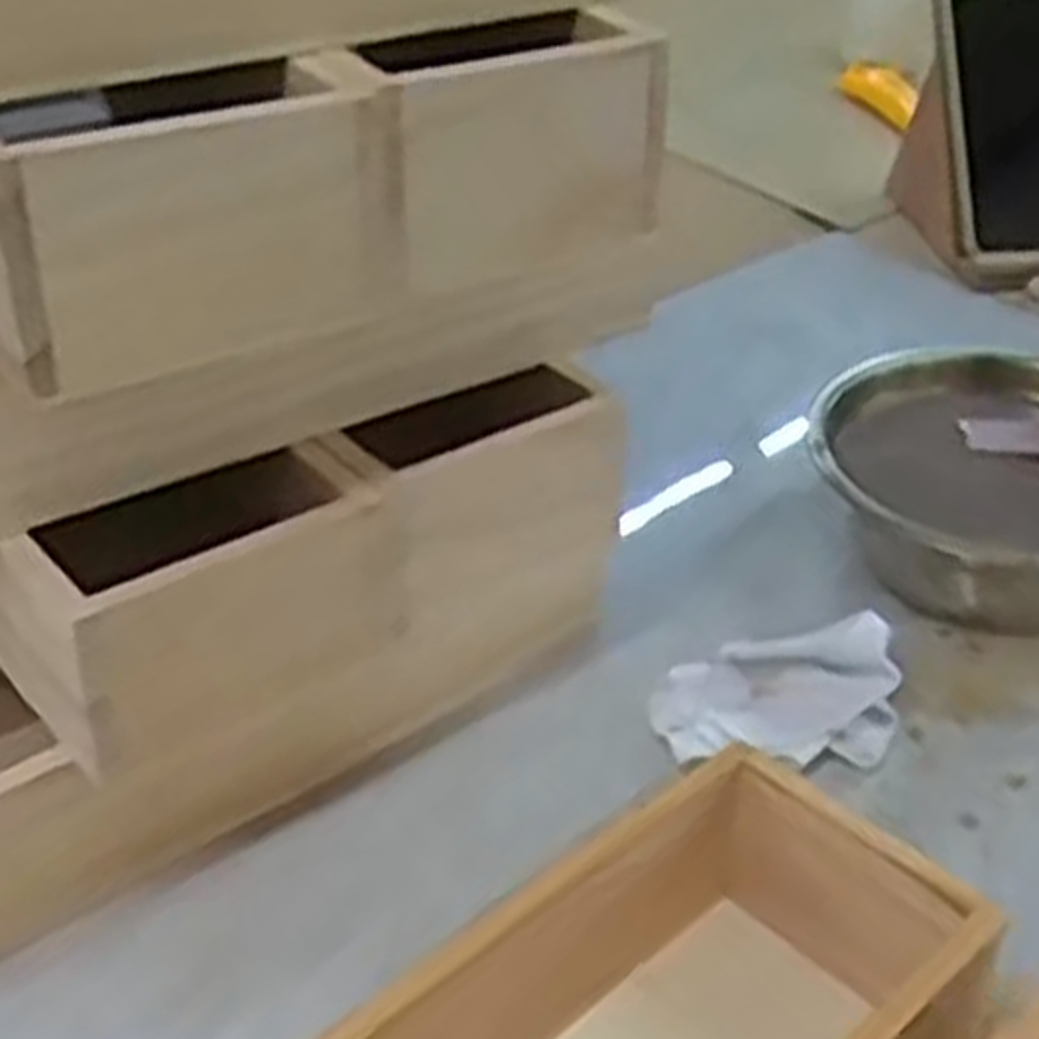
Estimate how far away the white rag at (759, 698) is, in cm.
58.4
